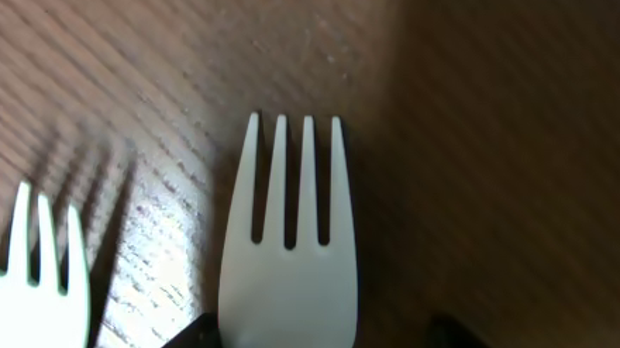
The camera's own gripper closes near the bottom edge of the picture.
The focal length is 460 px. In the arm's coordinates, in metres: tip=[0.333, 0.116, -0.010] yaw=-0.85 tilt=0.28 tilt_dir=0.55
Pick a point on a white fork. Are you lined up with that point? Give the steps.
White fork: at (288, 306)
Where the gripper would land: (317, 338)
Error right in the image ≈ -0.006 m
Error up in the image ≈ 0.009 m
Image right, in the arm's axes = (cos(yaw), sin(yaw)) = (cos(-0.85), sin(-0.85)) = (0.660, -0.751)
Image up, in the arm's axes = (-sin(yaw), cos(yaw)) = (0.751, 0.660)
Move = error right * image right + error up * image up = -0.006 * (0.660, -0.751) + 0.009 * (0.751, 0.660) = (0.003, 0.010) m
Goal = tip + move = (0.333, 0.116) + (0.003, 0.010) = (0.336, 0.126) m
Length of the move = sqrt(0.003^2 + 0.010^2) = 0.010 m
Lined up (within 0.02 m)? 0.010 < 0.02, so yes
